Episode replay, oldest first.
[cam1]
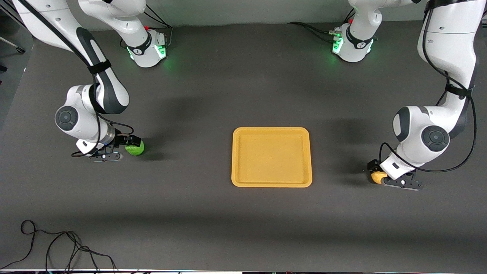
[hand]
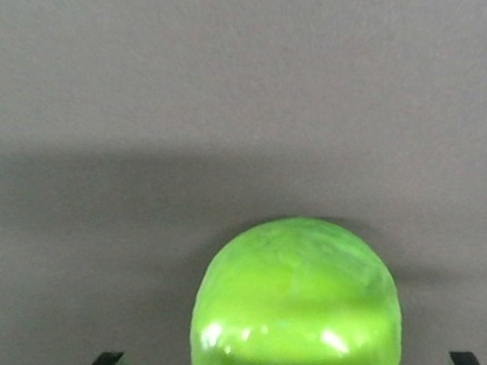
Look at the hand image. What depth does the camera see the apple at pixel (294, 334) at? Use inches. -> ~6.1 inches.
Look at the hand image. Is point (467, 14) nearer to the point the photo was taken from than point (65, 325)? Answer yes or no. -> Yes.
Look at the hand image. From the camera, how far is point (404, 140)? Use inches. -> ~7.7 inches.
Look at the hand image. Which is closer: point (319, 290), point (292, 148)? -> Point (319, 290).
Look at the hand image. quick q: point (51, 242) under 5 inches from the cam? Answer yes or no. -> No.
